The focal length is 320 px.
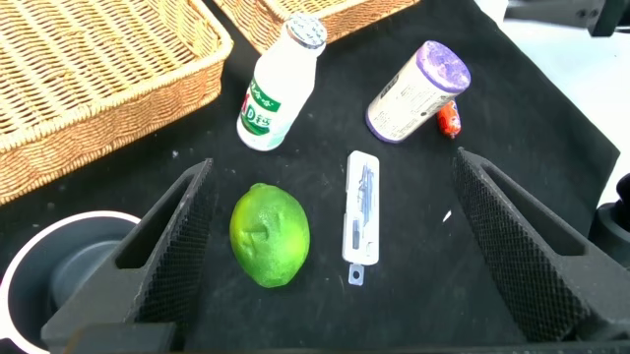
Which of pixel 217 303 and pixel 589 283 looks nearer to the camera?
pixel 589 283

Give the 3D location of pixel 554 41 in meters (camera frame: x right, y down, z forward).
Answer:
(0.487, -0.265, 0.622)

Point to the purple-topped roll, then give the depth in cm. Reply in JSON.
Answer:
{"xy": [415, 90], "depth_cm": 33.5}

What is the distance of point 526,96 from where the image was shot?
584 mm

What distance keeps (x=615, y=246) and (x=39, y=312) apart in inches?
26.75

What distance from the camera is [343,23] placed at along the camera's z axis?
1.390 ft

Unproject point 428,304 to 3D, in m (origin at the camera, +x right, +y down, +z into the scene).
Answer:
(0.126, 0.136, 0.333)

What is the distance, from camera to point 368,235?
0.33 metres

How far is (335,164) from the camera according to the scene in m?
0.36

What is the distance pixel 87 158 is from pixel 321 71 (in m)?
0.28

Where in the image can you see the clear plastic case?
(361,218)

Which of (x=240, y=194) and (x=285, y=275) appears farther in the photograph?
(x=240, y=194)

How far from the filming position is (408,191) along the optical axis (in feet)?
1.28

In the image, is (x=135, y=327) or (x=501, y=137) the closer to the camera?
(x=135, y=327)

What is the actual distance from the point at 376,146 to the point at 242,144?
6.65 inches

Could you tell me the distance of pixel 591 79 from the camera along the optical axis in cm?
61.4

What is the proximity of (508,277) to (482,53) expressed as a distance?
62.4 cm

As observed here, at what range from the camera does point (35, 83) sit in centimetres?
27.0

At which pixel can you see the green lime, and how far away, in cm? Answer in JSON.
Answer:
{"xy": [270, 236], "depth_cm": 24.0}

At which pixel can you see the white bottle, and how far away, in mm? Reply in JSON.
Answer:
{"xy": [273, 88], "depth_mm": 252}

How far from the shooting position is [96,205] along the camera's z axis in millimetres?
256
